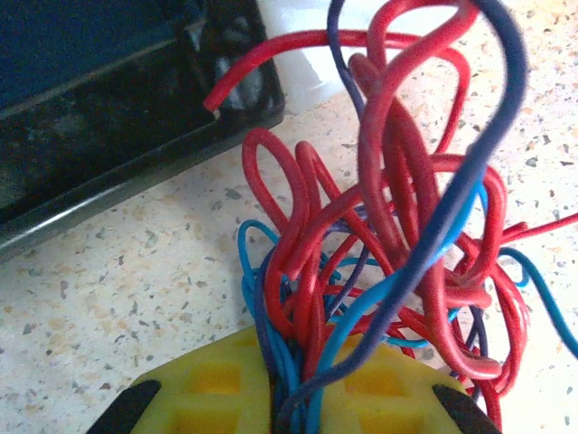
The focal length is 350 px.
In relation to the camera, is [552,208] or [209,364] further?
[552,208]

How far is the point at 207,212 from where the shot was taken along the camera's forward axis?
104 millimetres

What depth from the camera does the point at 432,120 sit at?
0.114 metres

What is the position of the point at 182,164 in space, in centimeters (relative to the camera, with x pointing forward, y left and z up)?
(9.1, 2.7, 1.4)

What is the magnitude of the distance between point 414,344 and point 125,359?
8.1cm

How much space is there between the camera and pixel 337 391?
61 mm

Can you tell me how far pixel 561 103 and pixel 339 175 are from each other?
3.22 inches

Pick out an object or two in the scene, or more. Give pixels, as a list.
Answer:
- cables (388, 226)
- black bin (108, 117)

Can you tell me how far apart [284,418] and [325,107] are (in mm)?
87

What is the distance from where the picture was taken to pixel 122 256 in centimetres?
10.1

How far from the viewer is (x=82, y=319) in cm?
9.7

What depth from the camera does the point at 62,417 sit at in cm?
9.3

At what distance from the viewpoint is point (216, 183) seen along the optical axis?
106mm

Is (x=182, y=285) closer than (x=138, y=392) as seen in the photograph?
No

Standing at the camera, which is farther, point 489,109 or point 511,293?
point 489,109

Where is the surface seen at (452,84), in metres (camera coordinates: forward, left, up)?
(0.116, -0.055, 0.044)

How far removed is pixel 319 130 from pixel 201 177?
0.128ft

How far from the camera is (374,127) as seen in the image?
4.9cm
